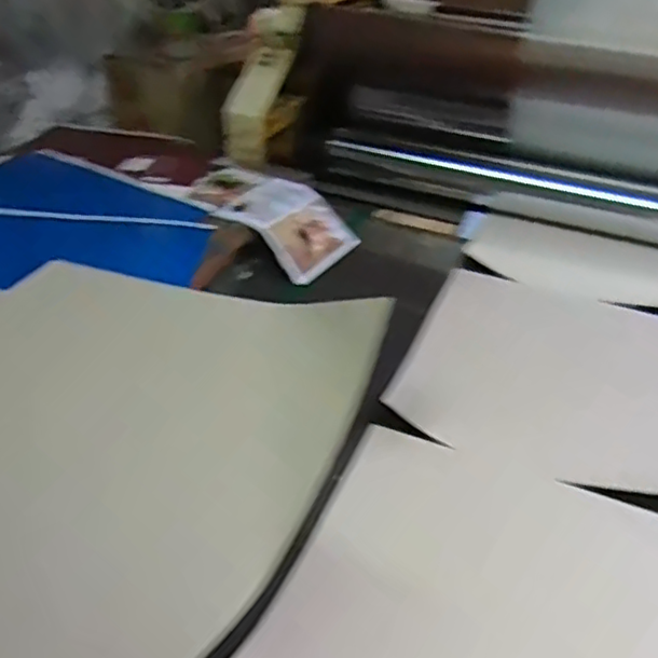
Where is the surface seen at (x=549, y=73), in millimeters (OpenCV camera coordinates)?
(401, -462, 1250)

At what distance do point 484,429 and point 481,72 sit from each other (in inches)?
37.91

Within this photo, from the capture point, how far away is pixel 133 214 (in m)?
1.25

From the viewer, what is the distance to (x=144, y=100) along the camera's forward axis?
1.64 metres

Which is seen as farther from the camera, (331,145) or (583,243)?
(331,145)

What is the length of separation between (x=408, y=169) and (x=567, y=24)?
1.312 feet

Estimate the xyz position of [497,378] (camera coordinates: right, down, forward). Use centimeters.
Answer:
(23.7, 6.9, 95.7)

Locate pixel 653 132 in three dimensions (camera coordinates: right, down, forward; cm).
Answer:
(57.6, -34.9, 122.2)

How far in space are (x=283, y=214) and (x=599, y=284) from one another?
0.57 meters

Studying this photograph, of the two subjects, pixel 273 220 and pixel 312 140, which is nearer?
pixel 273 220

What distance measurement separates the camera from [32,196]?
1358mm

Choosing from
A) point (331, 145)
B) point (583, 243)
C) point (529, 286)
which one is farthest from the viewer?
point (331, 145)

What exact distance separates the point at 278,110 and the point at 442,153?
36.0 cm

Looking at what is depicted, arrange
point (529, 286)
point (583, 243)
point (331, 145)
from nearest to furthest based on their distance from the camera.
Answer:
point (529, 286) → point (583, 243) → point (331, 145)

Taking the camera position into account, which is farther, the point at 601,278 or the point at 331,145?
the point at 331,145

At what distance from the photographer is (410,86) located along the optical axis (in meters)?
1.52

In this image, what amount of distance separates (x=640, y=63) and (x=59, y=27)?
3.785ft

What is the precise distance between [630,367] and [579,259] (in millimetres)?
330

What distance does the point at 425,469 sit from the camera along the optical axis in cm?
80.7

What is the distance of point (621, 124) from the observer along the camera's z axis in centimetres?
123.6

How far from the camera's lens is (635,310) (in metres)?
1.16

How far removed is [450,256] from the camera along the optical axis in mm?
1280

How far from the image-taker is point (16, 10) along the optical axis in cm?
135.8
